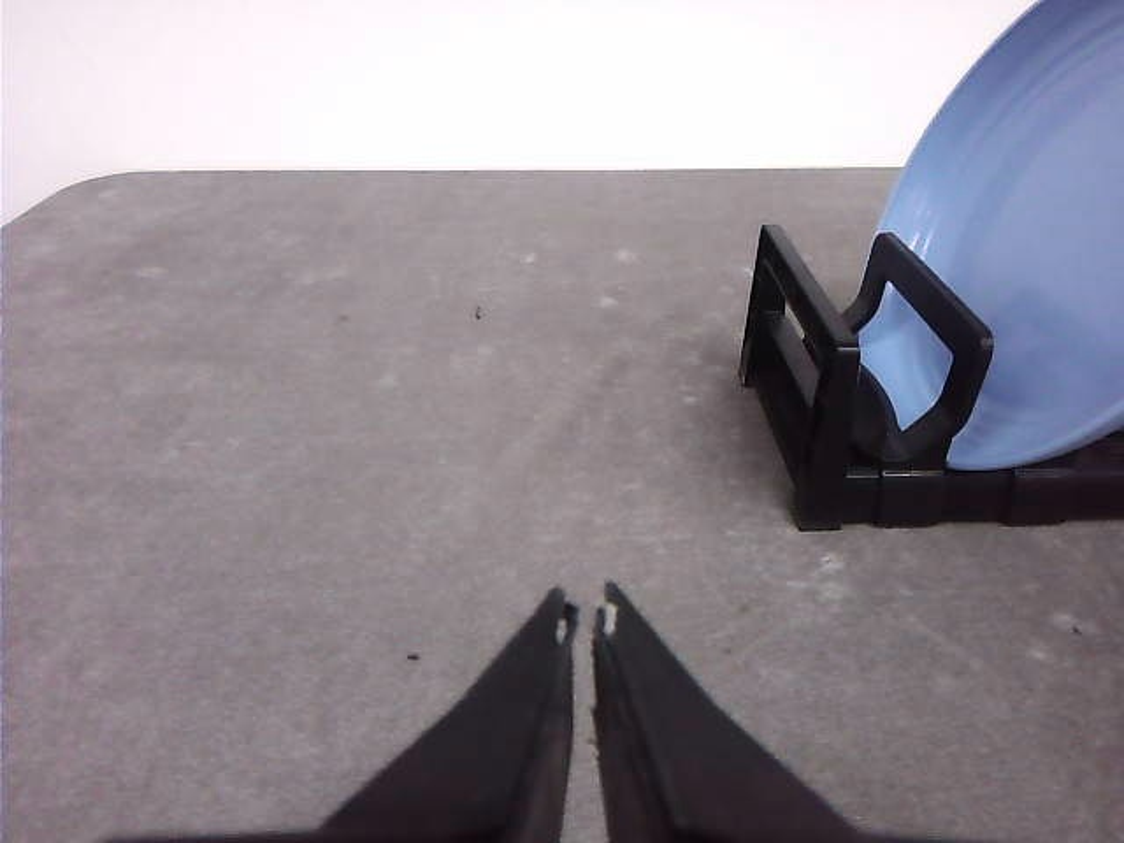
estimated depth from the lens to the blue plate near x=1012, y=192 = 35.6 cm.
